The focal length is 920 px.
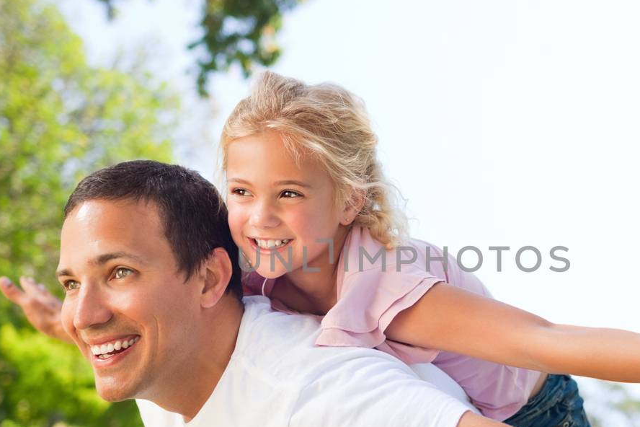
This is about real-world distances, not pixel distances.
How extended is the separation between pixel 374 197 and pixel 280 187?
12.5 inches

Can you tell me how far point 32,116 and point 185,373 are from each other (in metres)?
14.3

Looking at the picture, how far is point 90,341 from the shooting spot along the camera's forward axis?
2.28 metres

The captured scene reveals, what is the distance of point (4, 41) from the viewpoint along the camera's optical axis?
1699 cm

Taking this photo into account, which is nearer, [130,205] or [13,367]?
[130,205]

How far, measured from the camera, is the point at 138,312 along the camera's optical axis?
225 centimetres

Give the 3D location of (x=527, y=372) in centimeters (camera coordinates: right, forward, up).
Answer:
(61, 267, -47)

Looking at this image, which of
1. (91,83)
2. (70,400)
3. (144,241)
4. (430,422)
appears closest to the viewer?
(430,422)

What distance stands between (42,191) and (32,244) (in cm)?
86

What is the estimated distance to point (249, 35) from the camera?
9.95 meters

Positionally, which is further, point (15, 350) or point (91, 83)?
point (15, 350)

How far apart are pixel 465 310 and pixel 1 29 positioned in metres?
16.3

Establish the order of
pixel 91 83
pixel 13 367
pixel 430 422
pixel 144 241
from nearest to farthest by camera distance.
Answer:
pixel 430 422, pixel 144 241, pixel 91 83, pixel 13 367

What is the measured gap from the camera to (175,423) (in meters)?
2.43

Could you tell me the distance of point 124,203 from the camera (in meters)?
2.35

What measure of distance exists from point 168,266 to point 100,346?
25cm

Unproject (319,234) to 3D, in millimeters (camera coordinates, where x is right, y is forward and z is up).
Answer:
(0, 2692, -60)

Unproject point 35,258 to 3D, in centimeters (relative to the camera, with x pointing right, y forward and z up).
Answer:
(-451, 1513, -73)

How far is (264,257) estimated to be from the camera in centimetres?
262

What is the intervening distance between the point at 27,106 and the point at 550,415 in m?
14.0

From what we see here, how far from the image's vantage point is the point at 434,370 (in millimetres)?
2461

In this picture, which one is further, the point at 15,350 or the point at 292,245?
the point at 15,350

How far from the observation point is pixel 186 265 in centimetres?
238
